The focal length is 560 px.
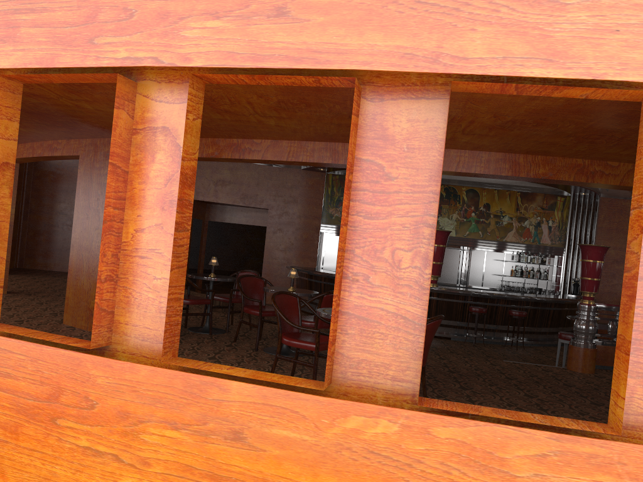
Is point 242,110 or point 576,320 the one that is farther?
point 576,320

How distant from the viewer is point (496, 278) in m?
14.5

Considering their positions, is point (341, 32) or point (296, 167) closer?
point (341, 32)

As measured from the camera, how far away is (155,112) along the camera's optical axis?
118 inches

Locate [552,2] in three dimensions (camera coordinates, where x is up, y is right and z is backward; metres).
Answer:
(1.03, 0.96, -2.32)

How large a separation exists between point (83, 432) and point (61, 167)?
38.8ft

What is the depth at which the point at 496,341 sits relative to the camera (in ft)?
37.5

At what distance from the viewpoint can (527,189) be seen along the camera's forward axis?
14.2 m

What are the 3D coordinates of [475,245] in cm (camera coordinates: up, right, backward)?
(8, 396, -1432)

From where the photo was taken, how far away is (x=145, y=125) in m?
3.01

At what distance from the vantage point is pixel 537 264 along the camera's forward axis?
14.1 meters

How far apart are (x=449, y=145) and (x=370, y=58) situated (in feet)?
8.34

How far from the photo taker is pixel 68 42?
9.59ft

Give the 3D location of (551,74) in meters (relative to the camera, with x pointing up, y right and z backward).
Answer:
(0.73, 0.96, -2.32)

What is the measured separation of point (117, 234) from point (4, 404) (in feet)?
3.63

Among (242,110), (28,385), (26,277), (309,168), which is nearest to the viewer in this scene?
(28,385)

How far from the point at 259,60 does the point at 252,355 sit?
159 inches

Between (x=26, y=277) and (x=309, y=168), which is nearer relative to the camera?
(x=26, y=277)

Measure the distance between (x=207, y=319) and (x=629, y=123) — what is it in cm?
534

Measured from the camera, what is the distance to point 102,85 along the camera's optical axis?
3986 millimetres

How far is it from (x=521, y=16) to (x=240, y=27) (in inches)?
49.4

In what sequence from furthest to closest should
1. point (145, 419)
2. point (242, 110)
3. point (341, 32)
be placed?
point (242, 110) → point (145, 419) → point (341, 32)

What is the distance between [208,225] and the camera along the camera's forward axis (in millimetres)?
26090
